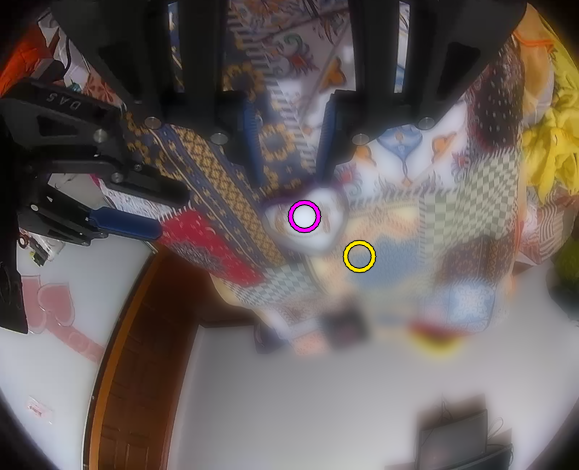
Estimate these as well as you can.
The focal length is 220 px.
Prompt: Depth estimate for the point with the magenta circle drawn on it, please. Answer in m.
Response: 0.255

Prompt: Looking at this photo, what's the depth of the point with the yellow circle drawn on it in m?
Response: 0.308

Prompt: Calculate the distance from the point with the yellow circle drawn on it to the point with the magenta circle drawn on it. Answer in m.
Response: 0.111

